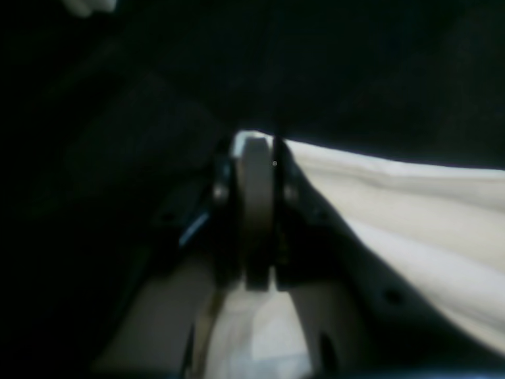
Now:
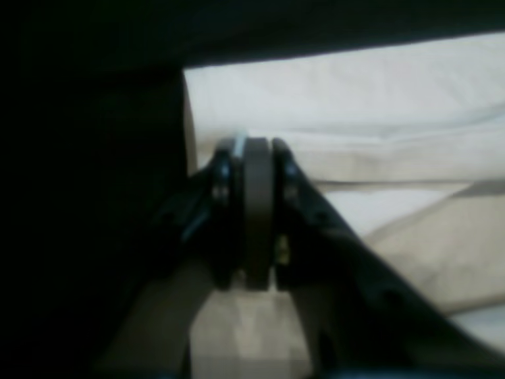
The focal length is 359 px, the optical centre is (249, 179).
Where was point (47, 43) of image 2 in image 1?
[32, 317]
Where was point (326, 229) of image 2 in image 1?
on the gripper
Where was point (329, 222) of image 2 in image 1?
on the gripper
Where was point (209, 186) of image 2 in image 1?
on the gripper
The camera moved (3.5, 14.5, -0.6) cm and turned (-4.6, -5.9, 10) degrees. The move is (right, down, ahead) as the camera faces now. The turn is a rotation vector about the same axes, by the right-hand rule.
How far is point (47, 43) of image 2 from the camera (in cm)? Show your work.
Same point in image 1: (32, 317)
Lens distortion: small
With the camera's turn undone = (32, 317) rotated by (4.6, 5.9, -10) degrees = (107, 308)
Parallax in y = 308 - 43 = 265 px
Pixels from centre = 308 - 179 = 129 px
Depth = (focal length * move down - pixels from centre * move ahead) / parallax = (359 * 14.5 - 129 * (-0.6)) / 265 = (5205.5 - (-77.4)) / 265 = 5282.9 / 265 = 19.9 cm
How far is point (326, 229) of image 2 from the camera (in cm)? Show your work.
Same point in image 1: it moves with the camera, so can't triangulate
Estimated depth: about 7.6 cm
